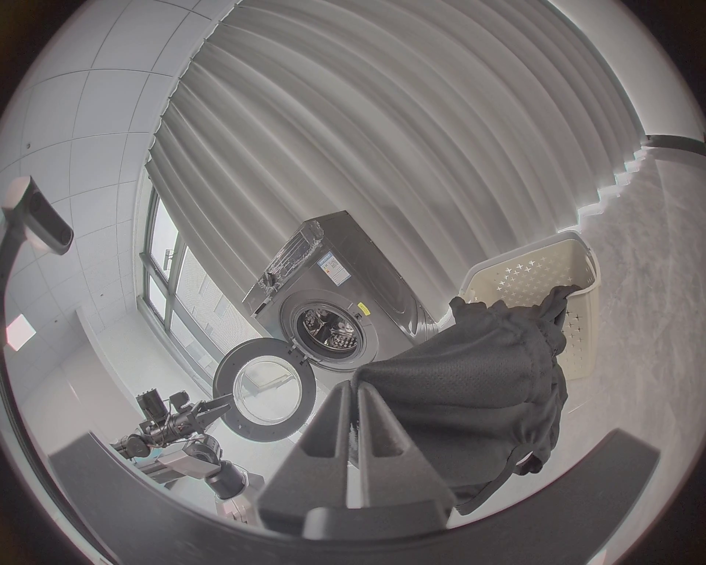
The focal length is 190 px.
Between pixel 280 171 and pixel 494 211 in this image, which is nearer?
pixel 494 211

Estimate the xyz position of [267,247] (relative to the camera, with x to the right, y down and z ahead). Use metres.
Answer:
(-0.563, -0.230, 1.186)

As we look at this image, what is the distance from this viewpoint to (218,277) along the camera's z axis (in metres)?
1.381

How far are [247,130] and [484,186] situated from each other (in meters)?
1.376

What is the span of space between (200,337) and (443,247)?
3.204 m

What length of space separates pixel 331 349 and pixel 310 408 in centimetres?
29.6

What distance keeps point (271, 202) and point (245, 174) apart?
0.932 ft

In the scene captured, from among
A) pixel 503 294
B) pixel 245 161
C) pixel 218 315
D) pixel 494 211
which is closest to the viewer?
pixel 503 294

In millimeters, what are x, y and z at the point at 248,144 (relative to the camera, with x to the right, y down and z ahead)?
(-645, -845, 925)

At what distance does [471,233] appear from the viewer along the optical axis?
2.736ft

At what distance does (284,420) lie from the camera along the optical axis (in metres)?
0.663

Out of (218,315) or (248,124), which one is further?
(218,315)

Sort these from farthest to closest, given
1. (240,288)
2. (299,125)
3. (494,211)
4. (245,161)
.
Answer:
1. (240,288)
2. (245,161)
3. (299,125)
4. (494,211)

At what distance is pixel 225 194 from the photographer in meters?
1.105

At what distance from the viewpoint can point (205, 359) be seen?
2701 mm

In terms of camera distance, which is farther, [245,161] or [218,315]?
[218,315]

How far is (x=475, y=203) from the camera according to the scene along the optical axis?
2.637 feet

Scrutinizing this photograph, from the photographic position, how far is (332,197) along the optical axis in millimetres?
941

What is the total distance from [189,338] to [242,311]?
2.387 m

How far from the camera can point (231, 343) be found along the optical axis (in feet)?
7.274

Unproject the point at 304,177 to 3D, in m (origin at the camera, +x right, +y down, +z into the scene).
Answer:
(-0.273, -0.586, 0.980)

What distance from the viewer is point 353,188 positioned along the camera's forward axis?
3.105 feet

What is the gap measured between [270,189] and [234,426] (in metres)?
1.282
